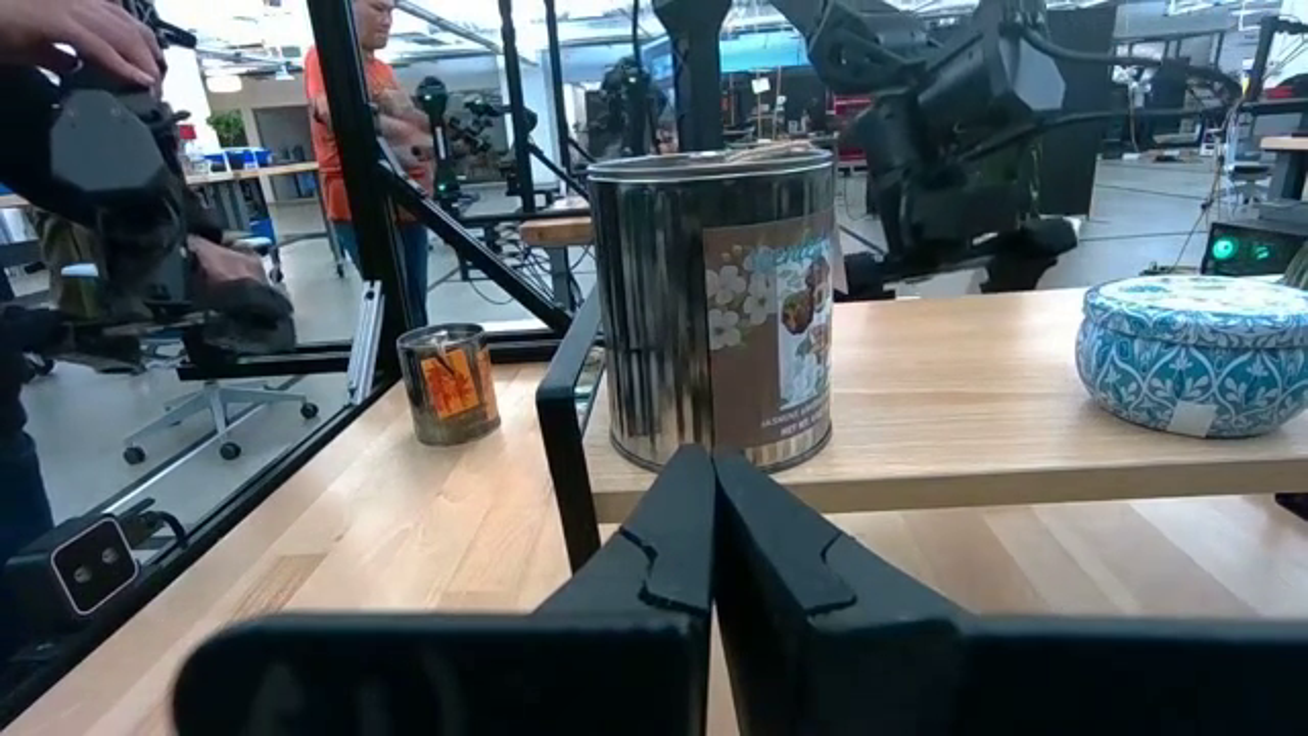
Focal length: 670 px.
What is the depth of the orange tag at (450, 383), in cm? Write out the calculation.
True span ≈ 4.6 cm
Edge pixels: (443, 360), (459, 413)
Span in the image = sqrt((459 - 443)^2 + (413 - 360)^2) = 55 px
Distance = focal length * true span / span in the image = 670 * 4.6 / 55 = 56.0 cm
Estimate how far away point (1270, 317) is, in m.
0.18
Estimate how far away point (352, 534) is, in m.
0.45
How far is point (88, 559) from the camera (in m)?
0.37
